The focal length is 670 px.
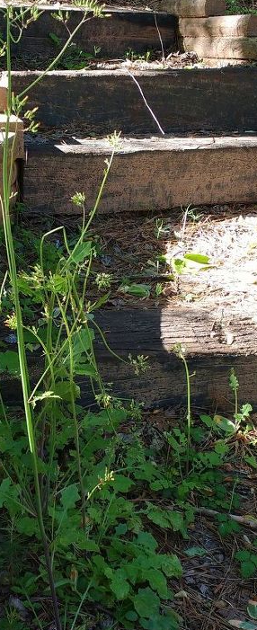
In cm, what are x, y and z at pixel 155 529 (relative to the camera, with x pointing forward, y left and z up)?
(195, -8, -63)

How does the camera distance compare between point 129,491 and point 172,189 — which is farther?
point 172,189

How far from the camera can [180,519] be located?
6.28 feet

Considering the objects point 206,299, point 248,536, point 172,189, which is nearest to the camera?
point 248,536

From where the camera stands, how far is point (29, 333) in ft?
7.09

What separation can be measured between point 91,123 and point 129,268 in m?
1.16

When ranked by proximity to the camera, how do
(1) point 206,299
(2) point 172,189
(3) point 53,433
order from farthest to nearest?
(2) point 172,189 > (1) point 206,299 > (3) point 53,433

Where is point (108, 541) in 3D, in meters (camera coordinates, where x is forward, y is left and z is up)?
(1.83, 0.06, -0.62)

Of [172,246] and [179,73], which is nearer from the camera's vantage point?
[172,246]

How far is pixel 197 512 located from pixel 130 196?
1.70 metres

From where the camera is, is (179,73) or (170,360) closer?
(170,360)

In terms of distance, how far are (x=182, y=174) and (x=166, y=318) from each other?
3.81 ft

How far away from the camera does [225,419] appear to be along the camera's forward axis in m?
2.33

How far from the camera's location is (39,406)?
6.67 feet

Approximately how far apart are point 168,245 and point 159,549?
1.52 meters

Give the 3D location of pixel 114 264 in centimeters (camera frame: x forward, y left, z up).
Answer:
(291, 6, 22)

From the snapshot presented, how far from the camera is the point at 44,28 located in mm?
4240

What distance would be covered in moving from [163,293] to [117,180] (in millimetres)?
779

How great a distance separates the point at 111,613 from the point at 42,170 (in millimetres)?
2012

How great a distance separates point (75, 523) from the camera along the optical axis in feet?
5.59

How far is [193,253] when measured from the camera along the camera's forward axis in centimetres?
292

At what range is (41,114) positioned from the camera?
11.7 feet

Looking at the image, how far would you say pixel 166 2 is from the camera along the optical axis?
4829 millimetres
